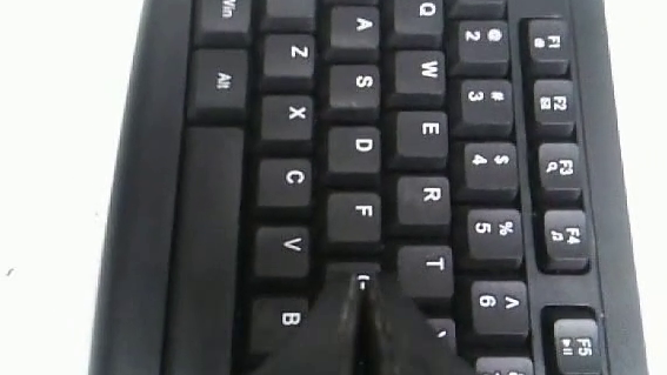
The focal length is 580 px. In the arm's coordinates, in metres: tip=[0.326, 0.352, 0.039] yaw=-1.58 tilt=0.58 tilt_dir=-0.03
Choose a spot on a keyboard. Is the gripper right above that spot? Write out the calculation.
Keyboard: at (365, 99)
Spot straight below the gripper: (357, 338)
Offset right in the image: about 0.000 m
Offset up in the image: about 0.065 m
Image right, in the arm's axes = (cos(yaw), sin(yaw)) = (cos(-1.58), sin(-1.58)) = (-0.009, -1.000)
Image up, in the arm's axes = (-sin(yaw), cos(yaw)) = (1.000, -0.009)
Move = offset right * image right + offset up * image up = 0.000 * (-0.009, -1.000) + 0.065 * (1.000, -0.009) = (0.065, -0.001) m
New position = tip + move = (0.326, 0.352) + (0.065, -0.001) = (0.391, 0.351) m
Length of the move = sqrt(0.065^2 + (-0.001)^2) = 0.065 m
Lined up (within 0.02 m)? 0.065 >= 0.02, so no
